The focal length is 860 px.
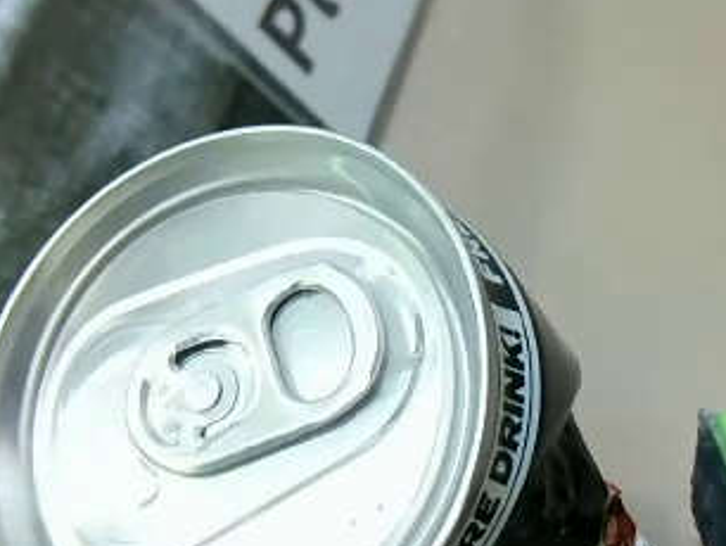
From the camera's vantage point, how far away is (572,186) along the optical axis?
219 mm

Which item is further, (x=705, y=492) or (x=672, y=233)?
(x=672, y=233)

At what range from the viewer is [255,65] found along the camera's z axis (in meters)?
0.209

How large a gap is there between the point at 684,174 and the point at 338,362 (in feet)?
0.534

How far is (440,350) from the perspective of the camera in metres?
0.070

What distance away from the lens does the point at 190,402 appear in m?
0.075

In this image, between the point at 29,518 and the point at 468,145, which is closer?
the point at 29,518

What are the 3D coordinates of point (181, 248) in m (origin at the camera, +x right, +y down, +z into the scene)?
(-0.018, -0.002, 0.086)

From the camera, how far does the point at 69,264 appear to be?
8.7cm

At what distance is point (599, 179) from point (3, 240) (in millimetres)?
145

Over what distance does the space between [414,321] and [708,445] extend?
0.249 feet

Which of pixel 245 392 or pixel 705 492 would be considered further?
pixel 705 492

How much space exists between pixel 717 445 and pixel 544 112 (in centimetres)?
13.3

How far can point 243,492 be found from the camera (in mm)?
70

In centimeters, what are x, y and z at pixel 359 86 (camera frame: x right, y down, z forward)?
(-0.1, -5.2, 24.0)

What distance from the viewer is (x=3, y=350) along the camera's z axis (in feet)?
0.277

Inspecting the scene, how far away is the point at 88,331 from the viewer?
8.5cm
